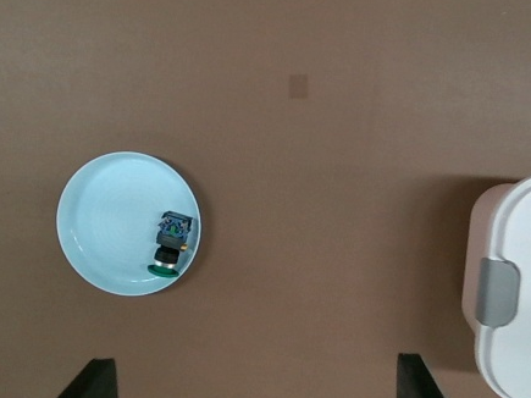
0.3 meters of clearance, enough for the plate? yes
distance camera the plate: approximately 0.615 meters
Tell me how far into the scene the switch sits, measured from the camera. approximately 0.584 meters
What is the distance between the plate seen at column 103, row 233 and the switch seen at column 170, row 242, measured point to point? approximately 0.101 meters
